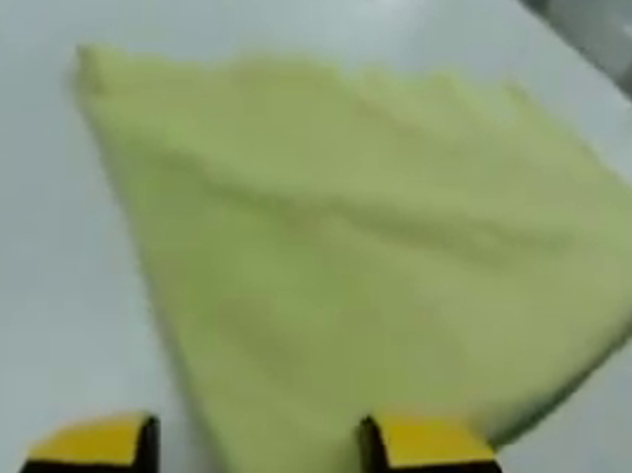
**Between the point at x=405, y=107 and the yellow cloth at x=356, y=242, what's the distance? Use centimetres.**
Approximately 12.8 cm

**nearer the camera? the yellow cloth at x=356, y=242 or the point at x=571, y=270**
The yellow cloth at x=356, y=242

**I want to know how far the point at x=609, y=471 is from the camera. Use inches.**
Approximately 6.5 in

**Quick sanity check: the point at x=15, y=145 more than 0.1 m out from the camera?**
Yes

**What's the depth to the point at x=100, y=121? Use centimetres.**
Approximately 18.6 cm

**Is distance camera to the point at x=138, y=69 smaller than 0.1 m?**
No

